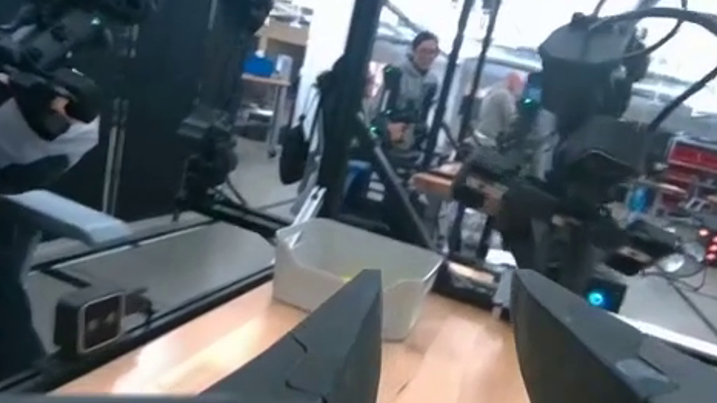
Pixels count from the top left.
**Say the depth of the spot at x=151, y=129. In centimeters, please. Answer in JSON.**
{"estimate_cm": 318}

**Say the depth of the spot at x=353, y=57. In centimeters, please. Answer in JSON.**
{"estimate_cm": 78}

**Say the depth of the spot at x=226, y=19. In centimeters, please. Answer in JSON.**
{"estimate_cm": 85}

